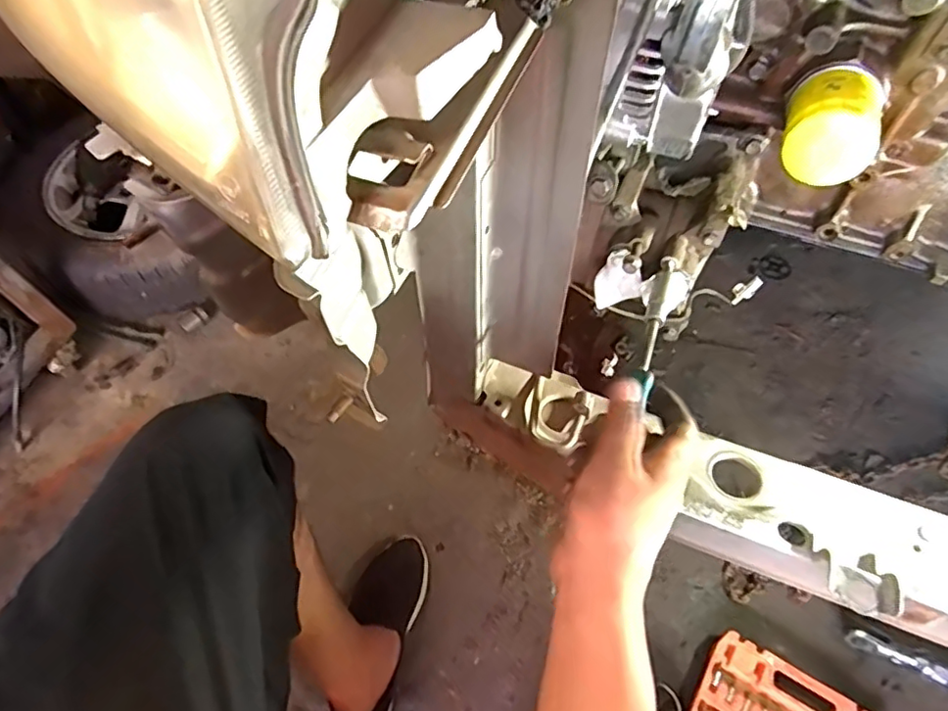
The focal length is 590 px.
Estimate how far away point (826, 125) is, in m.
0.438
